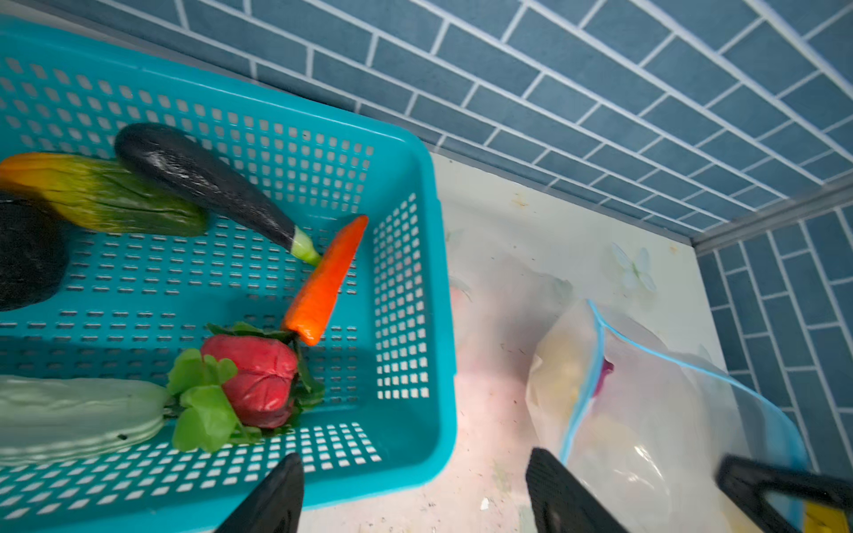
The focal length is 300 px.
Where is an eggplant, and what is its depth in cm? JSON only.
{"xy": [198, 180], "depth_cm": 22.4}
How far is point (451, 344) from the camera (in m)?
0.23
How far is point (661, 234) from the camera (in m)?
0.60
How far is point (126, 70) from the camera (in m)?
0.20
